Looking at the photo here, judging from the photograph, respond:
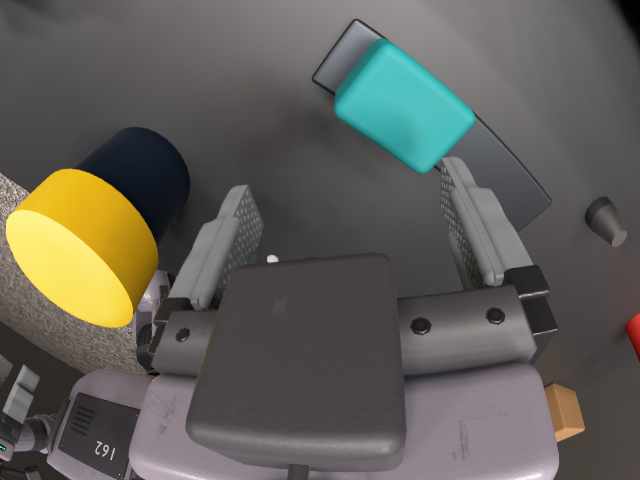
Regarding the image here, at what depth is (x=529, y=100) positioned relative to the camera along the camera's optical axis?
21.2cm

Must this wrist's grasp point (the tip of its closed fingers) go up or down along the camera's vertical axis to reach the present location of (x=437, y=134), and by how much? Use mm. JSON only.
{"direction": "up", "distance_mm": 44}

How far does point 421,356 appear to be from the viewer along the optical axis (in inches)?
2.39

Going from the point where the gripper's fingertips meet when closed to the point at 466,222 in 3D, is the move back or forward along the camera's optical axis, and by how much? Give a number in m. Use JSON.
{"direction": "back", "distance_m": 0.053}

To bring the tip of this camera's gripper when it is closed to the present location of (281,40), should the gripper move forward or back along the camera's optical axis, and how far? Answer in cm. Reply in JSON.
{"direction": "forward", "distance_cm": 4.8}

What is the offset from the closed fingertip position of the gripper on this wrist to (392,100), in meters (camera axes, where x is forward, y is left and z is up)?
(0.017, -0.030, 0.060)

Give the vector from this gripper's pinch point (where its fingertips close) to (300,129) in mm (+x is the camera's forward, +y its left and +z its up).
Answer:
(98, 29, 69)

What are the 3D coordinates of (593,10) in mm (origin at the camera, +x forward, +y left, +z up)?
(142, -229, 192)

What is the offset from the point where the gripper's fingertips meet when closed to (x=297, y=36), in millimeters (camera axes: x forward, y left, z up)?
(46, 30, 128)

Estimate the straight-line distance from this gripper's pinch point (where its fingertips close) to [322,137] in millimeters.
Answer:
120

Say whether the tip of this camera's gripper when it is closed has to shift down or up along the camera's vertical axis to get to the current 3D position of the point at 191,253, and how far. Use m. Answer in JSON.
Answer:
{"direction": "down", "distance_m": 0.029}

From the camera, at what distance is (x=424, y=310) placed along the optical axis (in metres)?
0.069

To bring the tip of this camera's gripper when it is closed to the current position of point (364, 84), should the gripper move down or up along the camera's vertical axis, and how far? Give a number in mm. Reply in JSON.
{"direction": "up", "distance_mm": 68}

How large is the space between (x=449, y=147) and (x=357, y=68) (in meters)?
0.079

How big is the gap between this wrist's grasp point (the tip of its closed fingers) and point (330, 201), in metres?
0.146

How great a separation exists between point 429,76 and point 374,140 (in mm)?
55

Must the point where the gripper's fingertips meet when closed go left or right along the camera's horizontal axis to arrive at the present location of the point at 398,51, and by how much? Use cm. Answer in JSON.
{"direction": "right", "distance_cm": 3.2}

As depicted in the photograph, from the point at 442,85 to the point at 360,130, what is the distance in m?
0.060

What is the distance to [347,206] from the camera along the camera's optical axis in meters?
0.304

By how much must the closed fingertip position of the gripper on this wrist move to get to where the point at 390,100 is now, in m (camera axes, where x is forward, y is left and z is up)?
(0.017, -0.029, 0.060)
